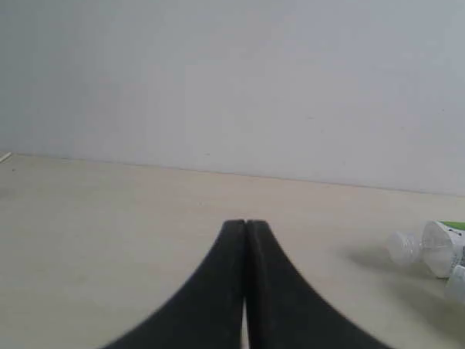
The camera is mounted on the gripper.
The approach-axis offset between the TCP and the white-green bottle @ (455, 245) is 29.6 centimeters.
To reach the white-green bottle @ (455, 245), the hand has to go right.
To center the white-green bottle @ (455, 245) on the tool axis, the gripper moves 25.5 centimeters to the right and 20.5 centimeters down.
